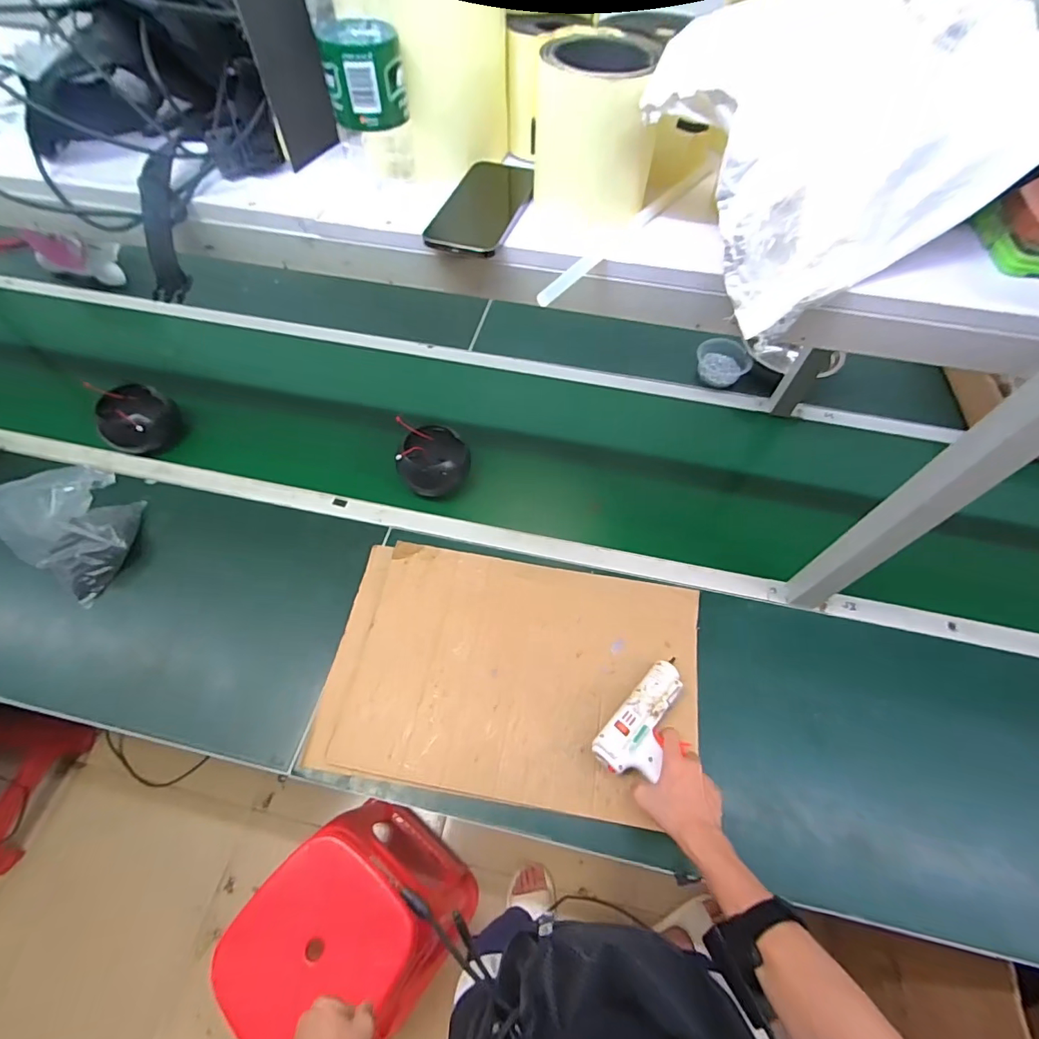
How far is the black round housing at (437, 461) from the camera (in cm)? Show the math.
Edge pixels: (433, 424), (433, 500)
True size ≈ 13.6 cm
Apparent size = 500 − 424 = 76 px
Focal length ≈ 480 px
Depth = focal length × true size ÷ apparent size = 480 × 13.6 ÷ 76 = 85.9 cm
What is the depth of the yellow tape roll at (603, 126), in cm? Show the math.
Edge pixels: (600, 30), (591, 223)
True size ≈ 17.2 cm
Apparent size = √((600 − 591)² + (223 − 30)²) = 193 px
Depth = focal length × true size ÷ apparent size = 480 × 17.2 ÷ 193 = 42.8 cm
